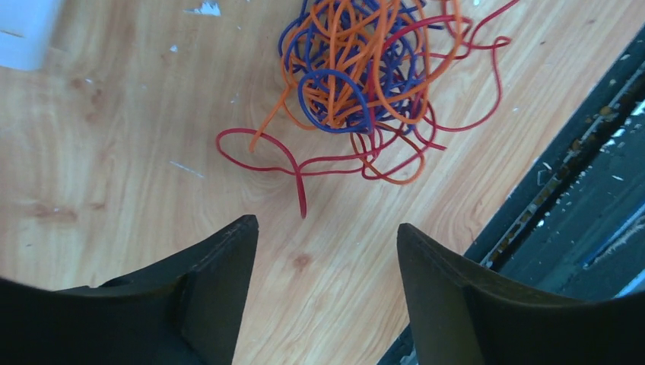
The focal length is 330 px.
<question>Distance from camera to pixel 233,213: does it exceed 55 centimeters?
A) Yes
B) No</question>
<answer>B</answer>
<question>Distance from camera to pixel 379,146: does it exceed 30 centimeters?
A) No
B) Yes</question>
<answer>A</answer>
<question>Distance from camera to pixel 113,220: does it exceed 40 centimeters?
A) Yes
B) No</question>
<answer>B</answer>
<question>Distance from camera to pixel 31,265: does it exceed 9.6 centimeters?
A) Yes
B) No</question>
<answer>A</answer>
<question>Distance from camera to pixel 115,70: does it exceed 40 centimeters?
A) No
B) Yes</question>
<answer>A</answer>
